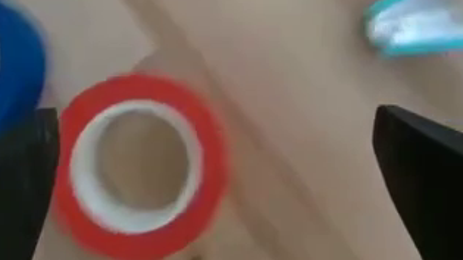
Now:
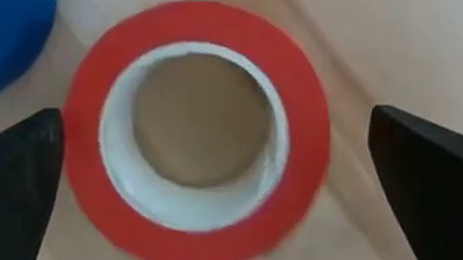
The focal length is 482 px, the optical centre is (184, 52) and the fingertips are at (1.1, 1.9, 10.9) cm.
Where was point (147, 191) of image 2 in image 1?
[103, 208]
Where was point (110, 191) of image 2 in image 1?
[77, 207]
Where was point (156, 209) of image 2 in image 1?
[109, 220]
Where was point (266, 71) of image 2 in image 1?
[187, 121]
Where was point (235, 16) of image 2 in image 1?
[167, 84]
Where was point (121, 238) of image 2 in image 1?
[84, 237]
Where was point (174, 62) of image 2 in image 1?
[125, 116]
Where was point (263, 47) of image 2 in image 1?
[181, 104]
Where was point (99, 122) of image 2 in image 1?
[70, 159]
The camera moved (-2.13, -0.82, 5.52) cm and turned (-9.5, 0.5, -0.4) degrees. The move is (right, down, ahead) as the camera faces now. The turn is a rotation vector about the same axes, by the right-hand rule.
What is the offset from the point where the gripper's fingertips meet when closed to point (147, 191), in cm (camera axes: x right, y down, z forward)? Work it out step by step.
Match in image 1: (103, 208)
Lens distortion: small
Without the rotation = (103, 208) rotated by (9.5, -0.5, 0.4) degrees = (101, 123)
Parallax in y = 123 - 191 = -68 px
Pixels from centre = 123 - 52 = 71 px
Depth = (focal length * move down - pixels from centre * move ahead) / parallax = (482 * (-0.82) - 71 * 5.52) / (-68) = (-395.24 - 391.92) / (-68) = -787.16 / (-68) = 11.6 cm
Right of the camera = (x - centre x) * depth / focal length = (147 - 184) * 11.6 / 482 = -0.9 cm
Down from the camera = (y - centre y) * depth / focal length = (191 - 52) * 11.6 / 482 = 3.3 cm
From the fingertips = (right, down, depth) - fingertips = (-0.9, 3.3, 11.6) - (1.1, 1.9, 10.9) = (-2.0, 1.4, 0.7) cm
If I closed now, would that point be between the fingertips? maybe
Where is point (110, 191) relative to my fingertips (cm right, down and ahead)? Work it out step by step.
Match in image 1: (77, 207)
Lens distortion: small
Without the rotation = (77, 207) rotated by (9.5, -0.5, 0.4) degrees = (76, 122)
Parallax in y = 122 - 191 = -69 px
Pixels from centre = 122 - 52 = 70 px
Depth = (focal length * move down - pixels from centre * move ahead) / parallax = (482 * (-0.82) - 70 * 5.52) / (-69) = (-395.24 - 386.4) / (-69) = -781.64 / (-69) = 11.3 cm
Right of the camera = (x - centre x) * depth / focal length = (110 - 184) * 11.3 / 482 = -1.7 cm
Down from the camera = (y - centre y) * depth / focal length = (191 - 52) * 11.3 / 482 = 3.3 cm
From the fingertips = (right, down, depth) - fingertips = (-1.7, 3.3, 11.3) - (1.1, 1.9, 10.9) = (-2.8, 1.4, 0.4) cm
If I closed now, would that point be between the fingertips? maybe
